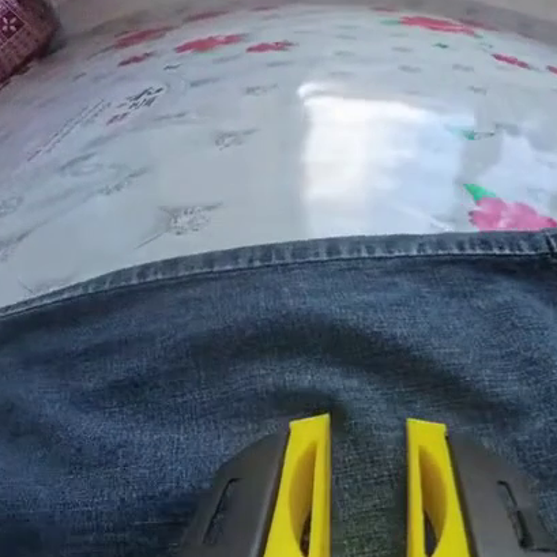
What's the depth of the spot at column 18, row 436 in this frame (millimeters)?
178 millimeters
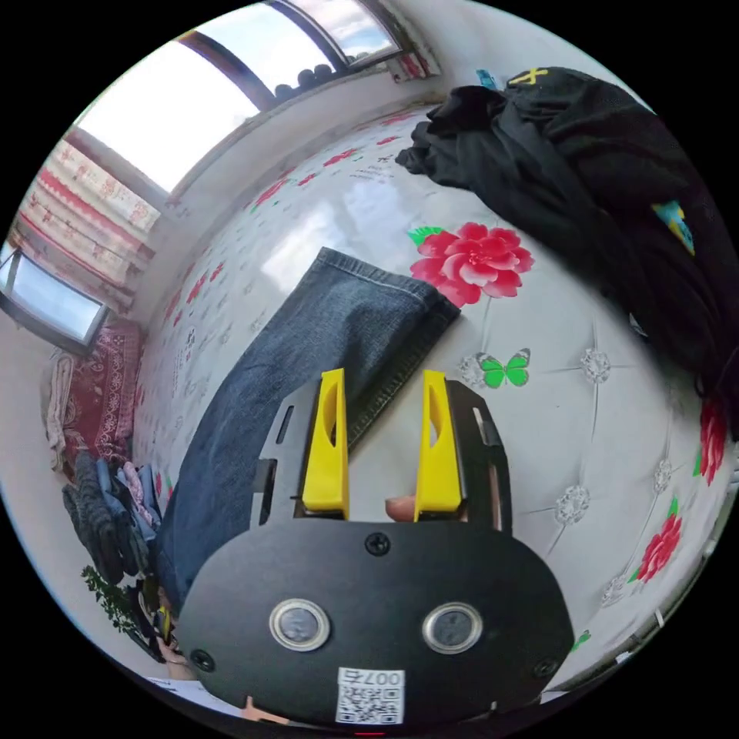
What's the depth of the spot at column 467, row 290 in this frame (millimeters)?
204 millimeters
